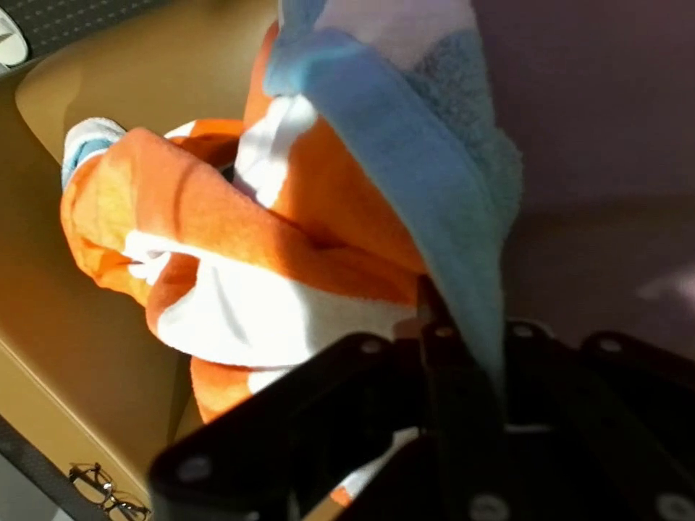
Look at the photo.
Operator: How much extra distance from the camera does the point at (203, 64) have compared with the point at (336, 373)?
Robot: About 55.3 cm
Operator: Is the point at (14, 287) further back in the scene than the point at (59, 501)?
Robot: Nope
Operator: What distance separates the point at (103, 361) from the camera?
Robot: About 76.8 cm
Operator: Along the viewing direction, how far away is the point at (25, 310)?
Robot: About 67.0 cm
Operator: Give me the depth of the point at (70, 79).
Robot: About 71.6 cm
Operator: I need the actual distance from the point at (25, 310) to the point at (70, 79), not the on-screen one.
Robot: About 30.9 cm
